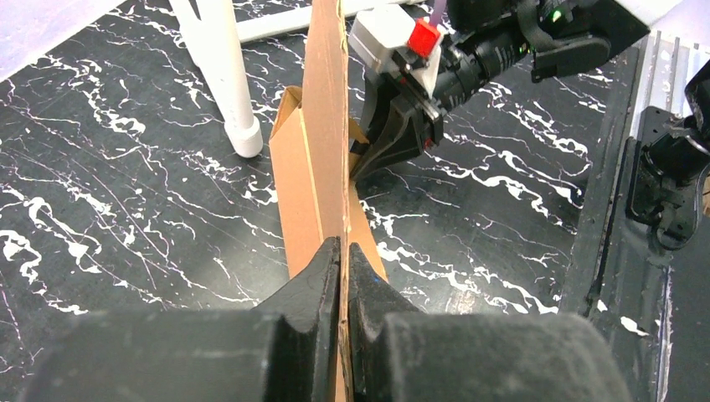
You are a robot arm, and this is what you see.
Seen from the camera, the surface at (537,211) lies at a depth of 42 cm.
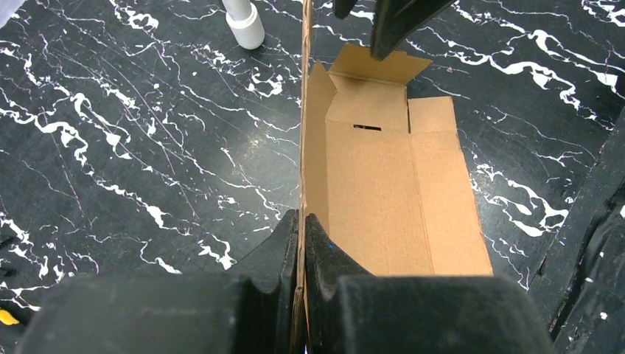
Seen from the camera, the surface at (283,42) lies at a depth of 37 cm.
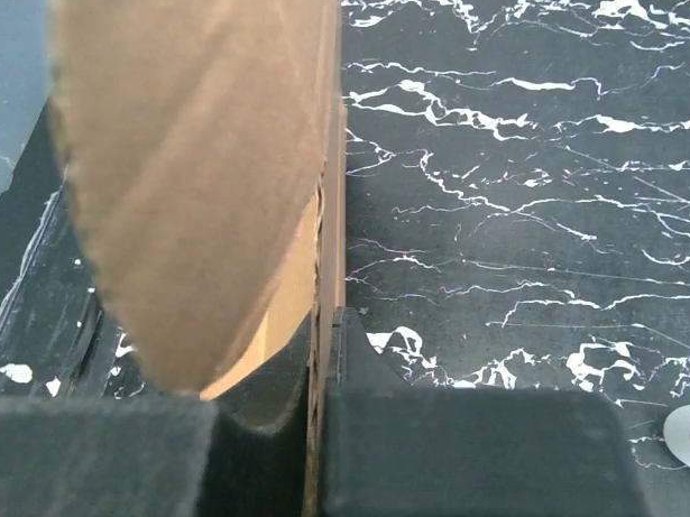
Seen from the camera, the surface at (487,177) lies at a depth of 36 cm.
